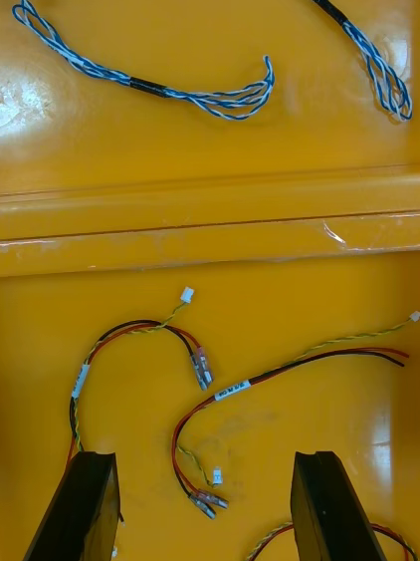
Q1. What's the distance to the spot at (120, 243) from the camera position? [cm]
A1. 16.3cm.

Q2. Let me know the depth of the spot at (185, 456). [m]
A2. 0.258m.

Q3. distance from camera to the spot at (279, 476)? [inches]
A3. 10.3in.

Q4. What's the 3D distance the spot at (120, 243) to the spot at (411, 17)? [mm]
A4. 189mm.

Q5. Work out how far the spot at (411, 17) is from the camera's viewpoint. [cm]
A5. 19.9cm.

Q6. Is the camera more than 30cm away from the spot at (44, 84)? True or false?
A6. False.

